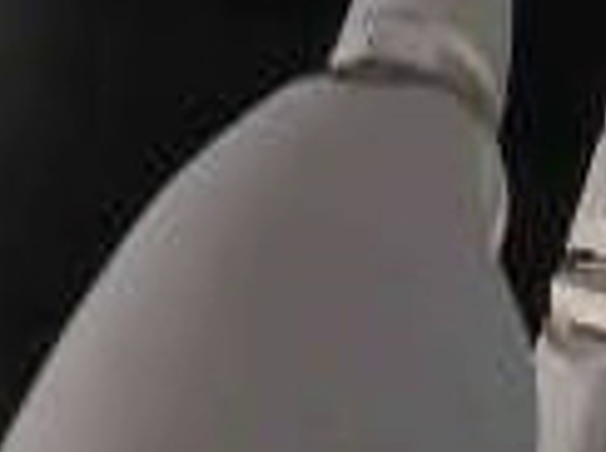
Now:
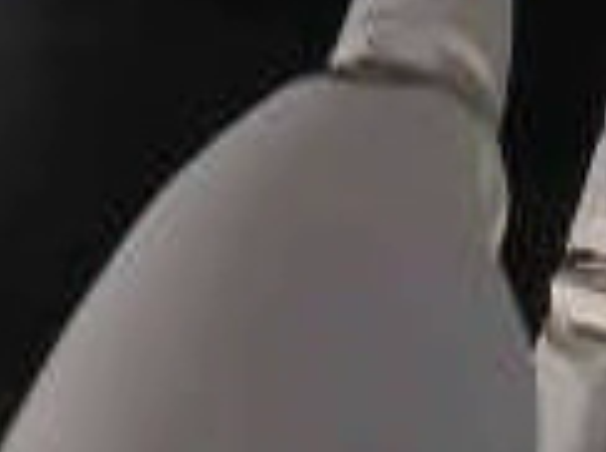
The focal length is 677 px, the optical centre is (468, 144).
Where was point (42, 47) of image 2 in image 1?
[47, 45]
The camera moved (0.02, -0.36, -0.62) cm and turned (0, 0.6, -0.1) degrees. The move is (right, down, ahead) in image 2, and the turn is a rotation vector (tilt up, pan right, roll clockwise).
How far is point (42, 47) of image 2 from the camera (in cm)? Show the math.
In image 1: (47, 45)
Lens distortion: too large to triangulate
Depth by eye ≈ 101.4 cm
